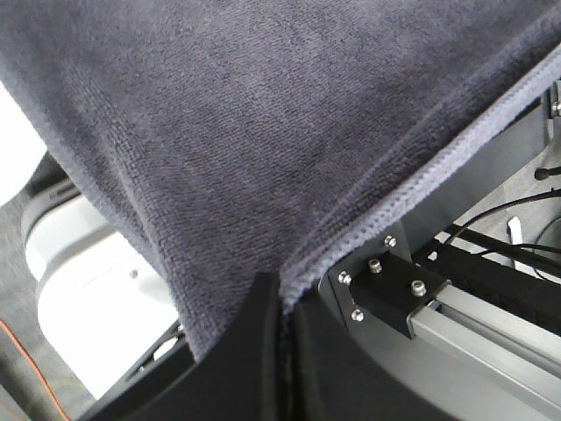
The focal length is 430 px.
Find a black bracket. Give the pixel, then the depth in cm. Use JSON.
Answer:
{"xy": [386, 288], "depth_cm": 30.7}

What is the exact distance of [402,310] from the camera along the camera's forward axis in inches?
11.25

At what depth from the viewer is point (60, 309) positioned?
44.3cm

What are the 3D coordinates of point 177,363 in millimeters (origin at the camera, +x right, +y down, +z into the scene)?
(-73, 124, 315)

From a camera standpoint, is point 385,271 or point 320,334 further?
point 385,271

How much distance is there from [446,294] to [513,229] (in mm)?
1996

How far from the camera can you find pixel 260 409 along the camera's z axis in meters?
0.061

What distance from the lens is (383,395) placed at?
65 mm

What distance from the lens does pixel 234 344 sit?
3.21 inches

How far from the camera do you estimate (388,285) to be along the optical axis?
0.307 m

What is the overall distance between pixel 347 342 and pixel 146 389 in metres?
0.269

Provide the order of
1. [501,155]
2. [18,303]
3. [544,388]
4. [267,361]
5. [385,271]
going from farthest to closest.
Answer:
[18,303] → [501,155] → [385,271] → [544,388] → [267,361]

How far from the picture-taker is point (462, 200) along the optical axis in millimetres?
430

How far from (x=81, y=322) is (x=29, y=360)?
0.679 metres

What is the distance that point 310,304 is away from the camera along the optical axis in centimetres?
9.7

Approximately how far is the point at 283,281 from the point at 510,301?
1.106ft

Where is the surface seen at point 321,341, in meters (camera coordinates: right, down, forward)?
(0.008, 0.028, 0.082)

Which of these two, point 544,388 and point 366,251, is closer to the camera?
point 544,388
